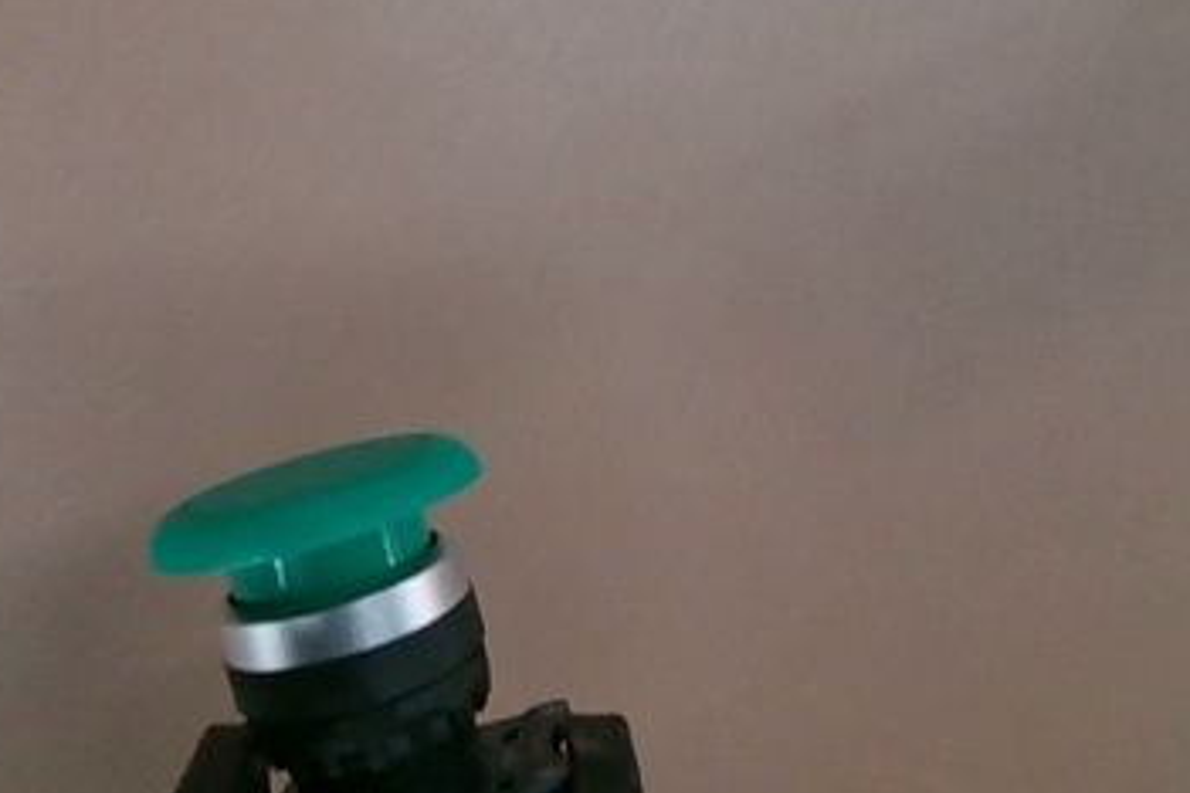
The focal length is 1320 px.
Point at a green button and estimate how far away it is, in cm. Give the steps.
Pixel: (306, 533)
Endpoints: (179, 575), (473, 482)
Apparent size = sqrt((473 - 179)^2 + (575 - 482)^2) = 308 px
Actual size: about 3.3 cm
Depth = focal length * actual size / apparent size = 1320 * 3.3 / 308 = 14.1 cm
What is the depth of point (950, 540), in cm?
33.8
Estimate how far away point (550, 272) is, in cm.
32.0
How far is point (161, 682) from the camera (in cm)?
32.5
